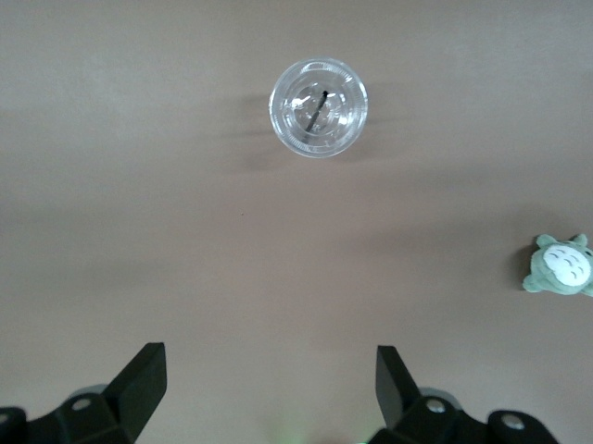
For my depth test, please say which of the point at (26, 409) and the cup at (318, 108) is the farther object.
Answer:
the point at (26, 409)
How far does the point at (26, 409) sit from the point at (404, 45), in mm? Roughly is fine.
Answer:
853 millimetres
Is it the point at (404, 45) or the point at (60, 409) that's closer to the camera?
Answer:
the point at (60, 409)
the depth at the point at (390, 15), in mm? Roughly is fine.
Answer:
465 millimetres
